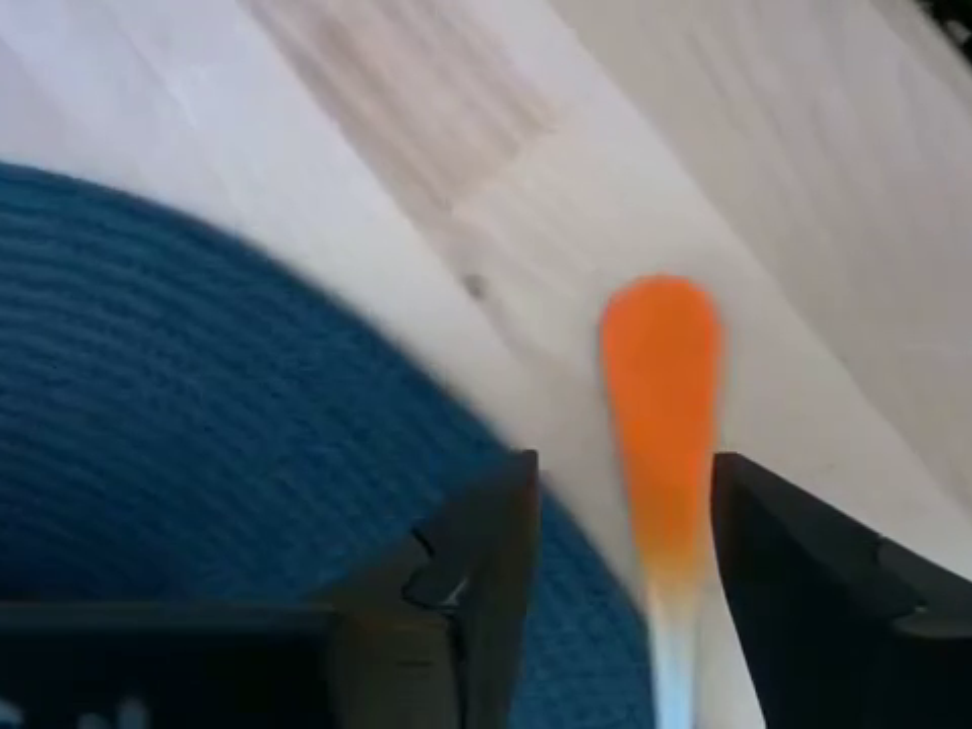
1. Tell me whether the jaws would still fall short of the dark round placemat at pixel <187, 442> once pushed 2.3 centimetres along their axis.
yes
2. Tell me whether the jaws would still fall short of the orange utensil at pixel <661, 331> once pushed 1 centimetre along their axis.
yes
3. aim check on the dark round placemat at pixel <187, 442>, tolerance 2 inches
no
